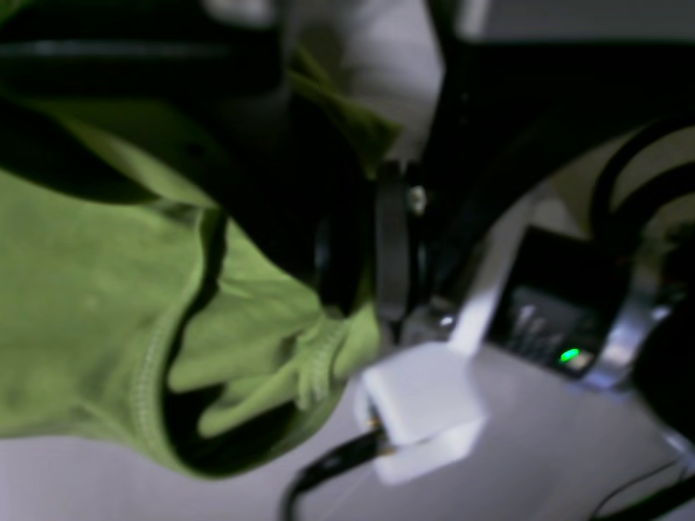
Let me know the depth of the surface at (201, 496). Close to 0.309 m.
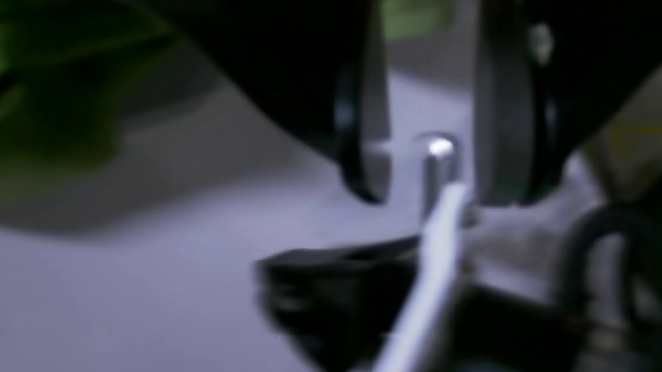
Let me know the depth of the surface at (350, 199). Close to 0.300 m.
